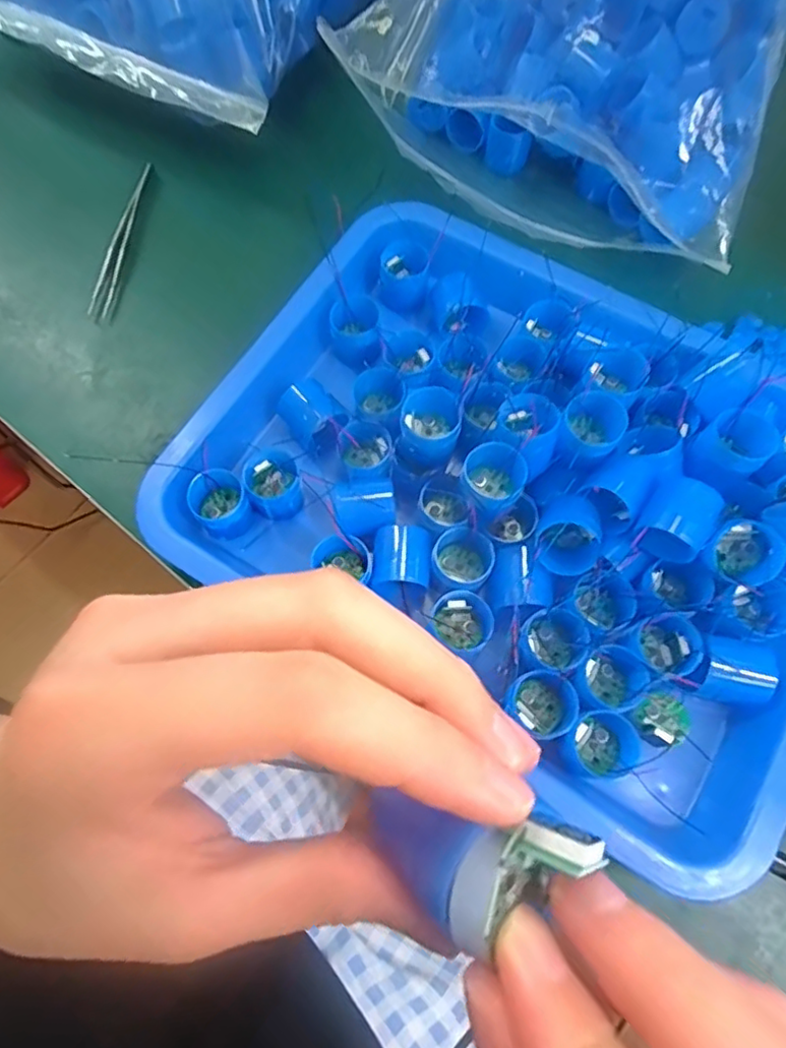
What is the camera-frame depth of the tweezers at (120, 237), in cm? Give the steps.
Edge pixels: (147, 163), (104, 324)
Actual span across the line of sight ~ 11.2 cm
Apparent span = sqrt((147 - 104)**2 + (324 - 163)**2) = 167 px
Focal length ~ 620 px
Depth = focal length * actual span / apparent span = 620 * 11.2 / 167 = 41.6 cm
